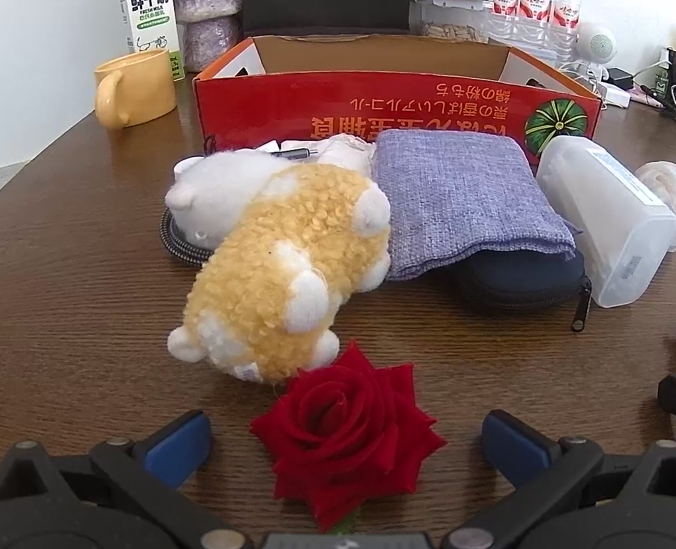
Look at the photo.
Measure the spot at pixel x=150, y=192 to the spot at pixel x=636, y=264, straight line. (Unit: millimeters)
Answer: 321
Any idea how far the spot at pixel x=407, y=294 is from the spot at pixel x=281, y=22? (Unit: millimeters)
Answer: 555
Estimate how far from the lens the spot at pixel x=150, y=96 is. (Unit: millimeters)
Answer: 420
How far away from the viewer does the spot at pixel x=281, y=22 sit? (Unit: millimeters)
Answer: 570
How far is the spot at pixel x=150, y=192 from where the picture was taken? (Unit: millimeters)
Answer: 297
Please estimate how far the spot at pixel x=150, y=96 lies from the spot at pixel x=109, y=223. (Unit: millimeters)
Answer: 233
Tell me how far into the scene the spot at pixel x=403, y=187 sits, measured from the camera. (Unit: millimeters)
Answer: 218
